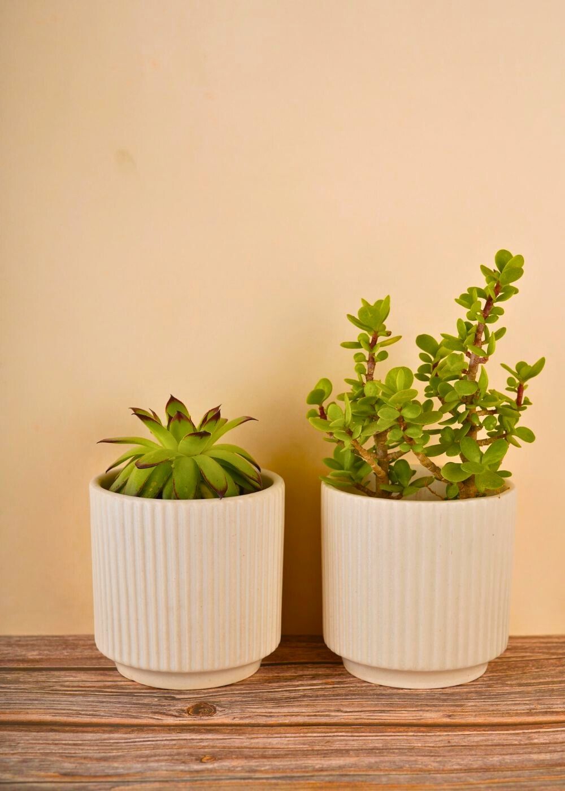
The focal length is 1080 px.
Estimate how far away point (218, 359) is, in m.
0.623
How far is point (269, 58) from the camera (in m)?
0.606
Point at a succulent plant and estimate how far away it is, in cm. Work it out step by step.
Location: (442, 407)
Endpoints: (342, 487), (522, 274)
Size in pixels = √((522 − 342)² + (487 − 274)²) = 279 px
Actual size ≈ 14.6 cm
Depth = focal length × actual size / size in pixels = 1080 × 14.6 / 279 = 56.5 cm
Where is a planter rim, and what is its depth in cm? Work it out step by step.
Location: (421, 502)
Endpoints: (323, 489), (514, 492)
Size in pixels = √((514 − 323)² + (492 − 489)²) = 191 px
Actual size ≈ 9.6 cm
Depth = focal length × actual size / size in pixels = 1080 × 9.6 / 191 = 54.3 cm
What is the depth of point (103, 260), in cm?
61.7
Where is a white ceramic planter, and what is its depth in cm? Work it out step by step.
Location: (187, 583)
Endpoints: (131, 678), (264, 470)
Size in pixels = √((264 − 131)² + (678 − 470)²) = 247 px
Actual size ≈ 12.5 cm
Depth = focal length × actual size / size in pixels = 1080 × 12.5 / 247 = 54.7 cm
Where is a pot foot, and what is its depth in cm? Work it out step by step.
Location: (414, 676)
Endpoints: (345, 668), (481, 674)
Size in pixels = √((481 − 345)² + (674 − 668)²) = 136 px
Actual size ≈ 7.1 cm
Depth = focal length × actual size / size in pixels = 1080 × 7.1 / 136 = 56.4 cm
